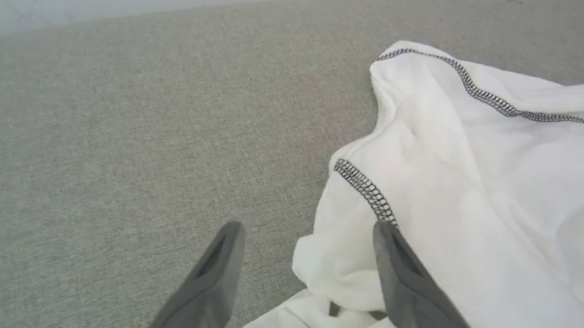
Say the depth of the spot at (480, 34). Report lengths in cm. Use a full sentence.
Along the camera's viewing axis, the spot at (480, 34) is 32.2 cm out.
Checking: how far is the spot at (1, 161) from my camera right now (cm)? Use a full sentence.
The camera sees the spot at (1, 161) at a depth of 19.8 cm.
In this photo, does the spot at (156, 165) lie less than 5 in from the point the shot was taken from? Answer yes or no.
No
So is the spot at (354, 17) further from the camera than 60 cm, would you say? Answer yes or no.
No
